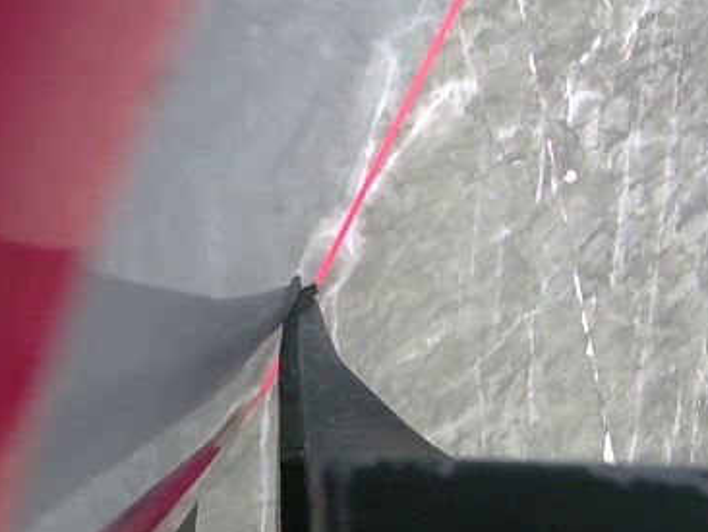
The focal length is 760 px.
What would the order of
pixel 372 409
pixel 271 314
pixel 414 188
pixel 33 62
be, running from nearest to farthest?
pixel 372 409 → pixel 33 62 → pixel 271 314 → pixel 414 188

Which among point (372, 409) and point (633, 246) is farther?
point (633, 246)

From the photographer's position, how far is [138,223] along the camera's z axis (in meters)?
0.265

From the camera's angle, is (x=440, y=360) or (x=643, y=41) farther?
(x=643, y=41)

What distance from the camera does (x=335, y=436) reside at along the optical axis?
0.272 ft

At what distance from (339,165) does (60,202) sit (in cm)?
11.2

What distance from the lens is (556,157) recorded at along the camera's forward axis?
0.362m

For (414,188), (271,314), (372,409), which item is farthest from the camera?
(414,188)

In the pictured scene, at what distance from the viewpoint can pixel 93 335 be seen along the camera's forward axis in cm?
25.8

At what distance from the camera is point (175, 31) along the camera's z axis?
0.266 meters

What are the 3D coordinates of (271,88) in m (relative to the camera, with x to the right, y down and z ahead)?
(-0.032, -0.069, 0.288)

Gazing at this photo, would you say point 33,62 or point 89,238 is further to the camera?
point 89,238

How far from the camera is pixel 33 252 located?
24.1cm

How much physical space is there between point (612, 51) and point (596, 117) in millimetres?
34

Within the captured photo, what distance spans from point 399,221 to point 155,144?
0.109 metres

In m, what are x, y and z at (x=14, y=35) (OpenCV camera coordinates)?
(-0.108, -0.073, 0.227)

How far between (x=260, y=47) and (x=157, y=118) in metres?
0.050

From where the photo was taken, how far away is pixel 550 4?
35.3cm

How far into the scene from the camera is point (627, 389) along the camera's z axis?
0.397 m

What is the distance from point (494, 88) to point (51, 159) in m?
0.196

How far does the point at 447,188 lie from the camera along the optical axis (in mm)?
333

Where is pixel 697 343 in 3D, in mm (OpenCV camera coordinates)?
(179, 40, 420)

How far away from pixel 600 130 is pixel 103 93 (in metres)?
0.238
